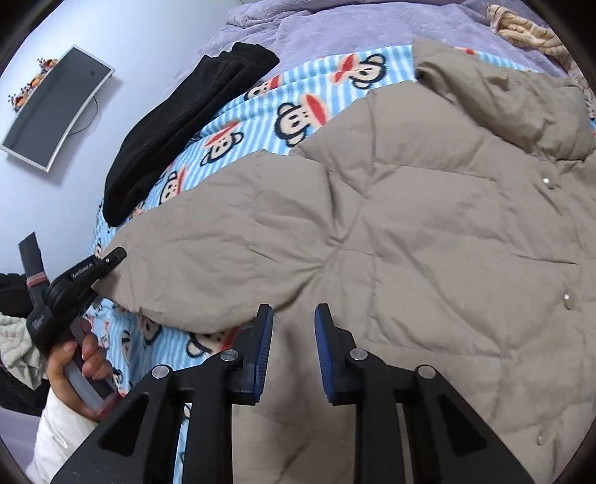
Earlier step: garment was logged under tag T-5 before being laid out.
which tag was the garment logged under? Tag T-5
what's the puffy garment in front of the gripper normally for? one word Warmth
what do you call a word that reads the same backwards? It's called a palindrome.
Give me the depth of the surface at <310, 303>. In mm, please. 144
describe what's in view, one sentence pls A beige puffer jacket is spread out on cartoon-print fabric in front of a two-jaw black gripper, with a person's hand holding another black device at the left.
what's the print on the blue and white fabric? Cartoon animal faces over stripes
